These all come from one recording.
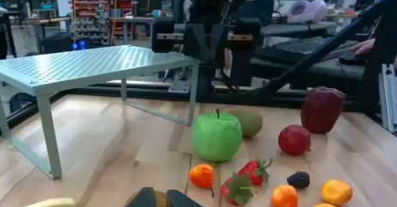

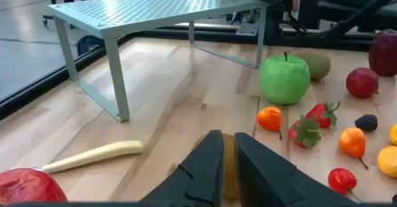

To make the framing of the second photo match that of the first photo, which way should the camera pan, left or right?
right
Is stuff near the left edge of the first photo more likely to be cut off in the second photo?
no
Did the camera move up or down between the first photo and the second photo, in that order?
down
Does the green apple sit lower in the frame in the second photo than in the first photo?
no
